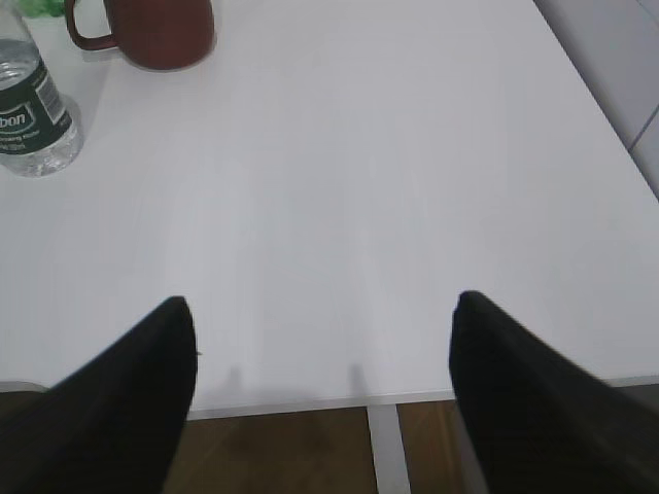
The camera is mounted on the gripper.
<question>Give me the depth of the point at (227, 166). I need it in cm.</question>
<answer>About 38.0 cm</answer>
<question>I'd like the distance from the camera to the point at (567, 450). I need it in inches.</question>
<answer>About 2.7 in</answer>
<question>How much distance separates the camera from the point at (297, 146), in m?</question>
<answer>About 0.393 m</answer>
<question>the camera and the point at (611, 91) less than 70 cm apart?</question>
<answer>Yep</answer>
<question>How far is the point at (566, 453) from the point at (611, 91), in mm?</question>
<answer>About 459 mm</answer>
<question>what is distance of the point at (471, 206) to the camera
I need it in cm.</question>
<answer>About 36.2 cm</answer>
